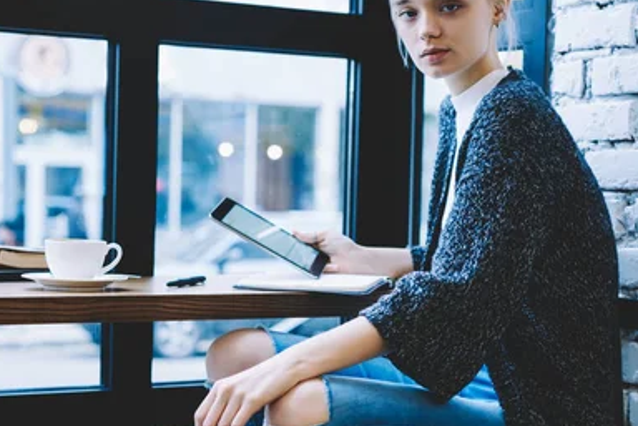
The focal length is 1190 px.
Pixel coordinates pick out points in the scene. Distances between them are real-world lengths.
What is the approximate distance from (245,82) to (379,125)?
310 millimetres

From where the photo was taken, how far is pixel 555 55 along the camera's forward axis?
2.14 m

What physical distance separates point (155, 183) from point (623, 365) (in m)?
0.90

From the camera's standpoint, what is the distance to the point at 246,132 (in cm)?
234

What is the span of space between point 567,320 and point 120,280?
2.28 ft

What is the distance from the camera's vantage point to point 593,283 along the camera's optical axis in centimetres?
170

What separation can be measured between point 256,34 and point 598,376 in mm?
994

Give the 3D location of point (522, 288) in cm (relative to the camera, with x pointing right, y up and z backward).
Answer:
(28, -10, -161)

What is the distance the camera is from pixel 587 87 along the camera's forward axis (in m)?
2.08

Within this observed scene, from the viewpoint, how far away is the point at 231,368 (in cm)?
183

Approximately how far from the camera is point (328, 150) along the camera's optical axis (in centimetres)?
243

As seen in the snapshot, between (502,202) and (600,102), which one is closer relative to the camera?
(502,202)

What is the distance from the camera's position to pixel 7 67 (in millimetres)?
2090

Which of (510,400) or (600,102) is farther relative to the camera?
(600,102)

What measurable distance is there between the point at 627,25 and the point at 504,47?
24 cm

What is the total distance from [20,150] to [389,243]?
2.58 feet

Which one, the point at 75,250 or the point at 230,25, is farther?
the point at 230,25

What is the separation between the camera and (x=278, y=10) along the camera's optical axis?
7.64ft

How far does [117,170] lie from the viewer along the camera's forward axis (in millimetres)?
2175

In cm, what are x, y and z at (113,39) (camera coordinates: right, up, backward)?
(-37, 31, -216)

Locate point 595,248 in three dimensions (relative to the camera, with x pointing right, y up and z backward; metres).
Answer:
(0.40, -0.05, -1.71)
